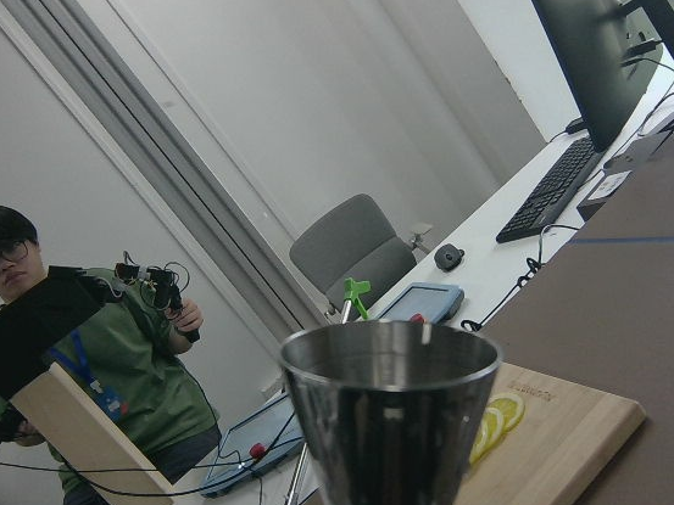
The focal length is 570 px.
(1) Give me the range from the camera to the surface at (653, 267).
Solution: approximately 658mm
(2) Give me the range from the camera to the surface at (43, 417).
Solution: approximately 1144mm
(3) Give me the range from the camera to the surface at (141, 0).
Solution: approximately 2443mm
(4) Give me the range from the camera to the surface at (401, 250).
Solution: approximately 2306mm
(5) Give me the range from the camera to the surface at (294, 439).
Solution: approximately 1044mm
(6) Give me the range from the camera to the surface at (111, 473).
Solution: approximately 1181mm
